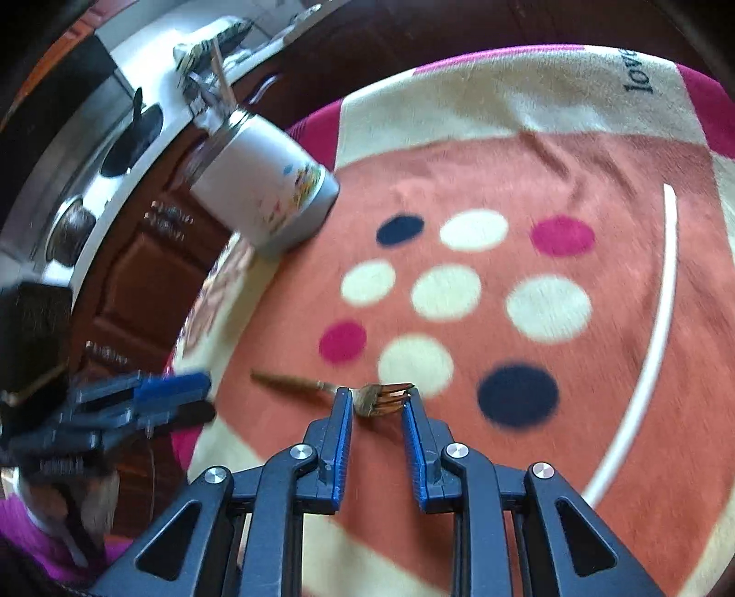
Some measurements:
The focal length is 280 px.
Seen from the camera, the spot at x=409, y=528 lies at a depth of 98 millimetres.
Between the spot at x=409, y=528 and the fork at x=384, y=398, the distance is 61 millimetres.
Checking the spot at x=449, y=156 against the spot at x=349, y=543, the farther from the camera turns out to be the spot at x=449, y=156.
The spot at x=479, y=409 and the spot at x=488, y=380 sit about 13 millimetres from each other.
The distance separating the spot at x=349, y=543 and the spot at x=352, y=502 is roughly 23 millimetres.
